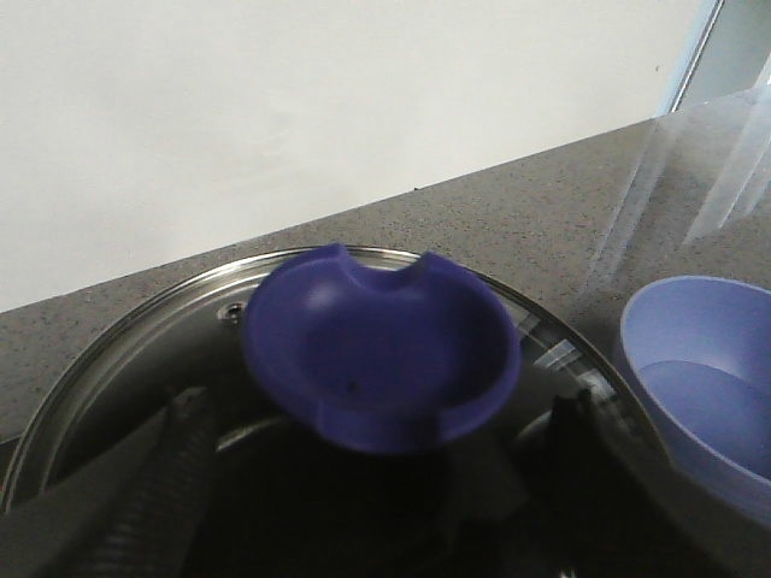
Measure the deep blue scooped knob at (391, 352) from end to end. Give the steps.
Real span ~ 5.9 cm
Opposite edges: (242, 339), (520, 364)
Apparent span = sqrt((520 - 242)**2 + (364 - 339)**2) = 279 px
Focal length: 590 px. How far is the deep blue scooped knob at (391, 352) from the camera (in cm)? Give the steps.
Distance from the camera = focal length * real span / apparent span = 590 * 5.9 / 279 = 12.5 cm
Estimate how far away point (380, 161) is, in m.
0.496
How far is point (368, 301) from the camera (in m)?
0.146
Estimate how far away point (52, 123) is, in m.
0.325
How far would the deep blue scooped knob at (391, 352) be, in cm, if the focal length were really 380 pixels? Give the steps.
Distance from the camera = focal length * real span / apparent span = 380 * 5.9 / 279 = 8.0 cm
